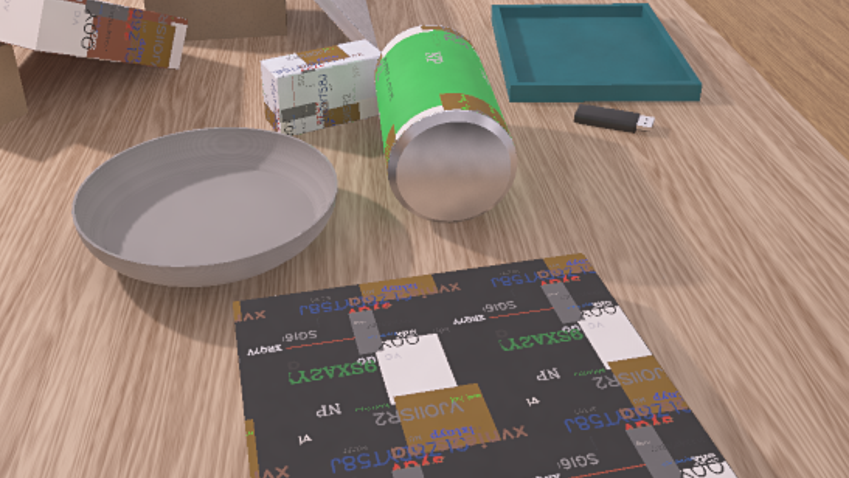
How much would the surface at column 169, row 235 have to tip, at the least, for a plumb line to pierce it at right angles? Roughly 0 deg.
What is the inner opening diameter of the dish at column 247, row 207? Roughly 13.0 centimeters.
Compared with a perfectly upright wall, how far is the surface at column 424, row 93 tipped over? Roughly 69 deg.
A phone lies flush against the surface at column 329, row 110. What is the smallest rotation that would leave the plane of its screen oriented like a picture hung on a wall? Roughly 0 deg.
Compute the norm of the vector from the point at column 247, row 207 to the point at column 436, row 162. Roughly 10.5 centimeters.
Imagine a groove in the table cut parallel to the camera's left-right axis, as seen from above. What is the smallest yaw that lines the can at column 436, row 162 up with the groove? Roughly 84 deg.
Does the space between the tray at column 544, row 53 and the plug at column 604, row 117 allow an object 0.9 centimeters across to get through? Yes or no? Yes.
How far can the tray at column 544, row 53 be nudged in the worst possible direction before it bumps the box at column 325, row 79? Roughly 8.2 centimeters.
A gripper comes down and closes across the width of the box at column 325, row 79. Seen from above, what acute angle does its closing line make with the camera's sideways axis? Roughly 61 deg.
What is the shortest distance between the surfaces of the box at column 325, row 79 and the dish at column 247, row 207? Roughly 3.7 centimeters.
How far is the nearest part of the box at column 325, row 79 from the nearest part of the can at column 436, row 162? Roughly 0.8 centimeters.
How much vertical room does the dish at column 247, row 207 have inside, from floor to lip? Roughly 2.0 centimeters.
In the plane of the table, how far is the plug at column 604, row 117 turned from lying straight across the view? Roughly 21 deg.
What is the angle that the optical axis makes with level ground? Roughly 35 deg.
